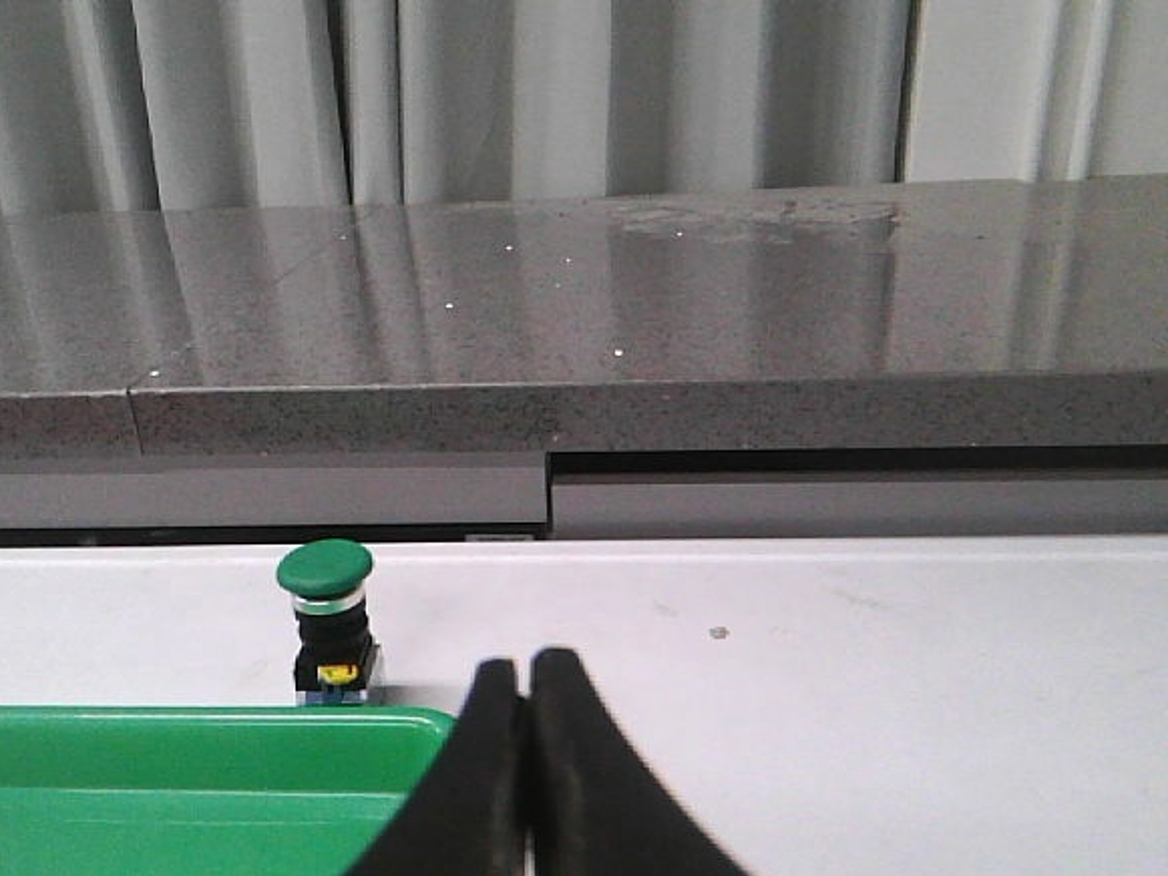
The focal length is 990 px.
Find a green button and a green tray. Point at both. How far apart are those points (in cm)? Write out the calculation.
Green button: at (330, 567), depth ≈ 39.5 cm
Green tray: at (53, 832), depth ≈ 37.3 cm
Difference across the image ≈ 13.8 cm
Depth difference = 39.5 − 37.3 = 2.2 cm
Total distance = √(difference across the image² + depth difference²) = √(13.8² + 2.2²) = 14.0 cm
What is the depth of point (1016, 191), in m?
0.958
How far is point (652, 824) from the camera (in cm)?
7.7
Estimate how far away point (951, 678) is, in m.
0.434
